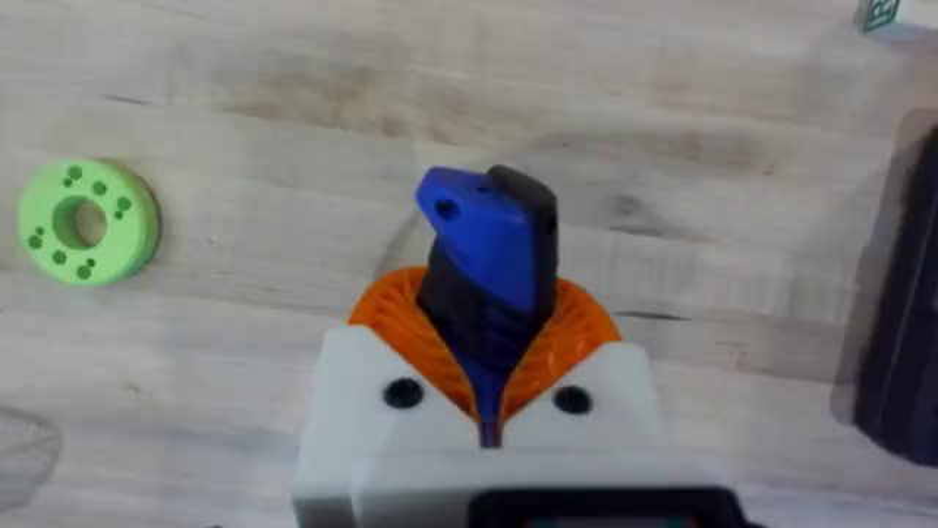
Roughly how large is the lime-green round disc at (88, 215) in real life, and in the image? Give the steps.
Actual size ≈ 8.6 cm
Opposite edges: (88, 160), (88, 283)
Size in the image = 283 - 160 = 123 px
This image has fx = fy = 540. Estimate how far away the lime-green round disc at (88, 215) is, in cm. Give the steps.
Distance = focal length · actual size / size in the image = 540 · 8.6 / 123 = 37.8 cm
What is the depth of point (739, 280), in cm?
39.7
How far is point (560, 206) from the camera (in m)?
0.391
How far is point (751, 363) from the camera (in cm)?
40.2
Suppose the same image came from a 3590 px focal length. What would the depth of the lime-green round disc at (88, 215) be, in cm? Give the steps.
Distance = focal length · actual size / size in the image = 3590 · 8.6 / 123 = 251.0 cm
